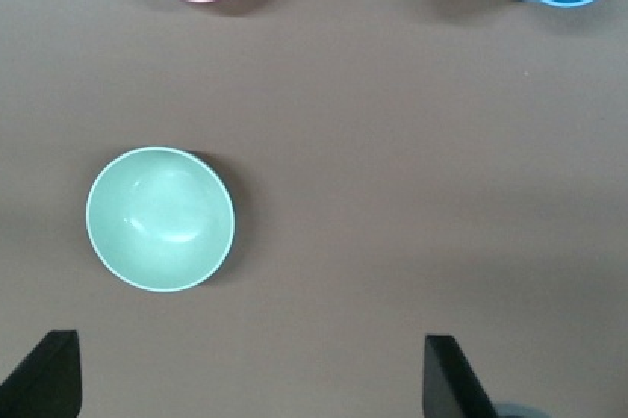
Q1. Does the blue bowl seen at x=159, y=206 measure wider than 5.5cm across? True or false?
A1. True.

Q2. How far is the blue bowl seen at x=159, y=206 from where the picture was taken? Give it in cm. Just the number.
A2. 57.8

